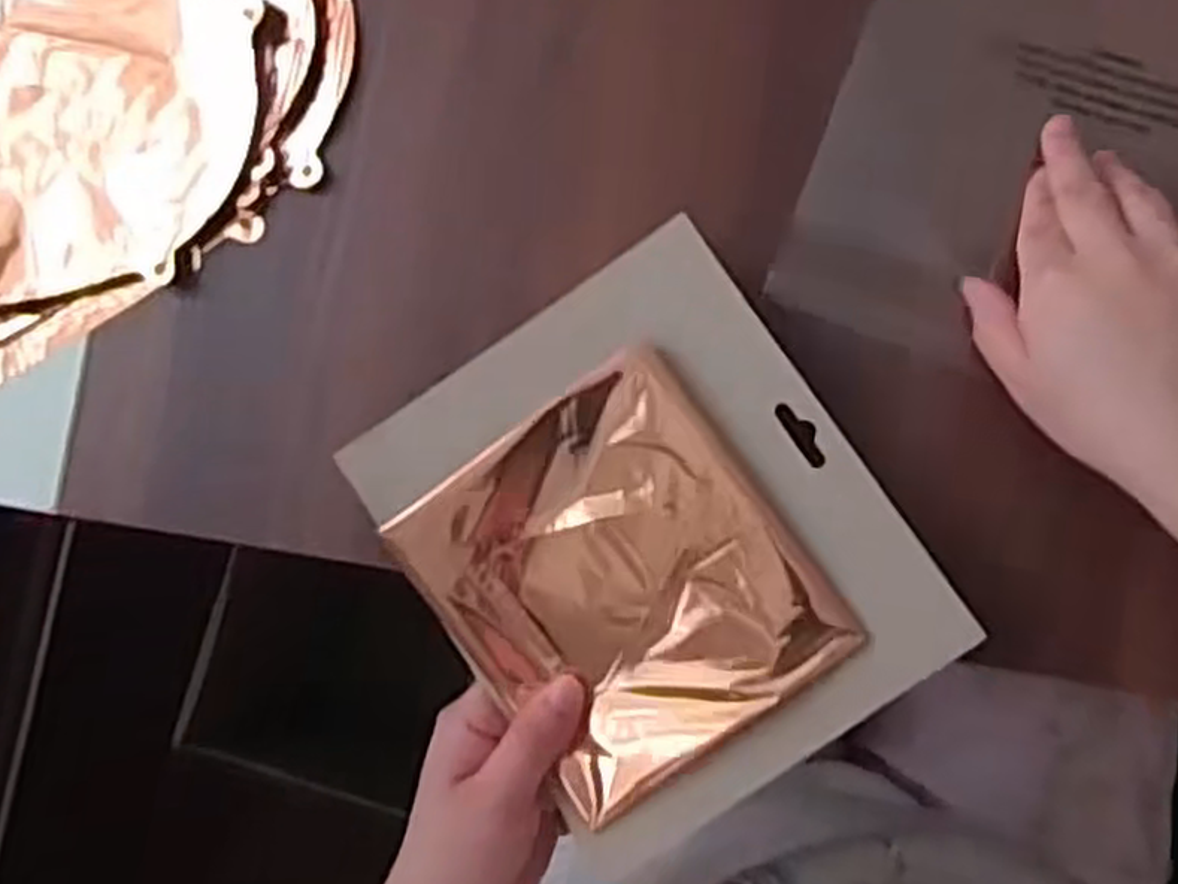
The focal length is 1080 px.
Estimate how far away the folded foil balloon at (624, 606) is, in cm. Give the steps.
Edges: (518, 424), (734, 737)
True size ≈ 14.1 cm
Size in pixels = √((734 − 518)² + (737 − 424)²) = 380 px
Distance from the camera = focal length × true size / size in pixels = 1080 × 14.1 / 380 = 40.1 cm
